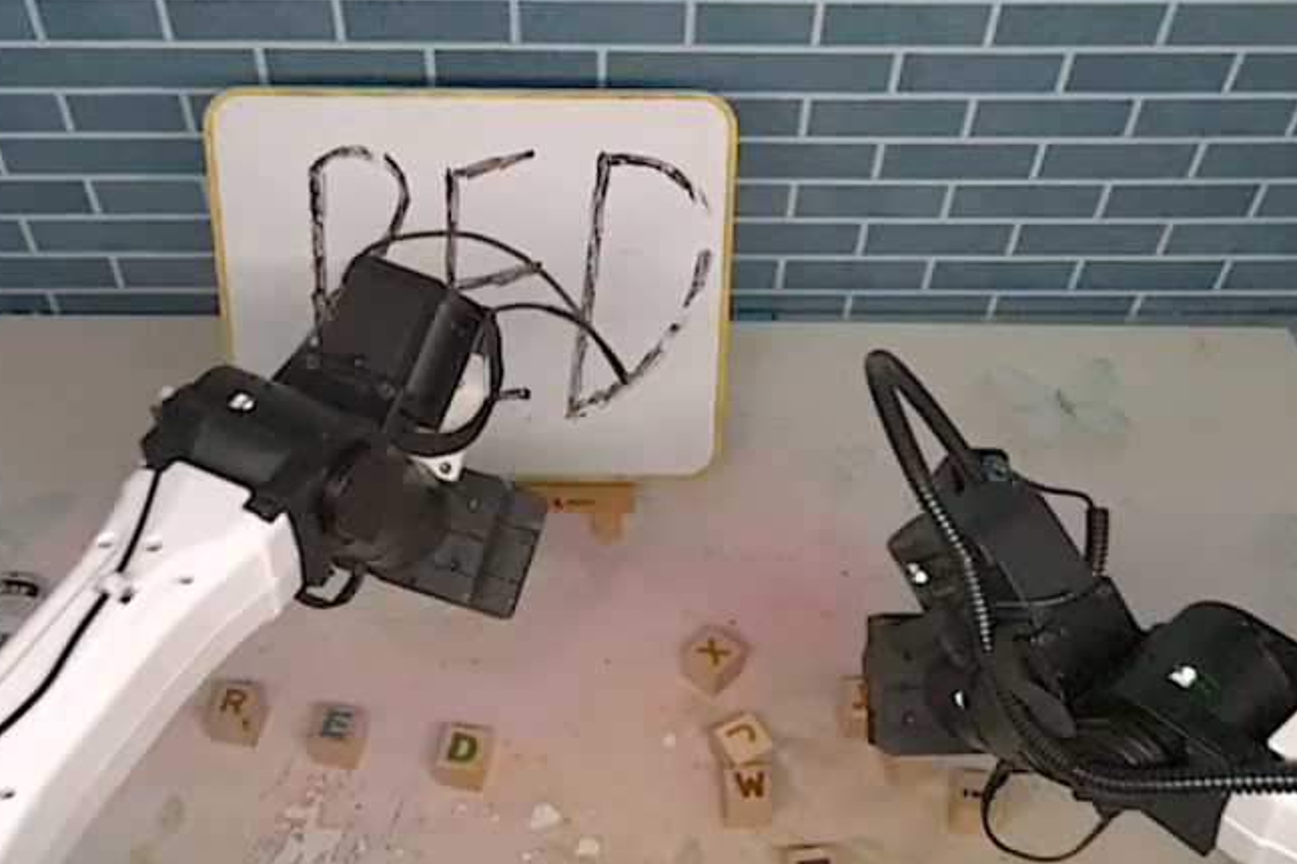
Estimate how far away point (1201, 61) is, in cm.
107.7
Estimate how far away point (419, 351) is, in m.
0.642
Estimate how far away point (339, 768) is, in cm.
97.5
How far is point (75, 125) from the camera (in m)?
1.117
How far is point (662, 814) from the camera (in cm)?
95.9
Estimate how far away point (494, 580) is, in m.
0.747
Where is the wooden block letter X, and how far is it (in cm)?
(710, 658), 99.9 cm
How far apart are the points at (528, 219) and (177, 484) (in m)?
0.483
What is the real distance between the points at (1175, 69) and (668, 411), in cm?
45.6
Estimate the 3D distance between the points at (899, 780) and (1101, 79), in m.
0.536
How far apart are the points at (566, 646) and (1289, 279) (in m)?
0.708
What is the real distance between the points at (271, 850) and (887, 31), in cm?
70.2
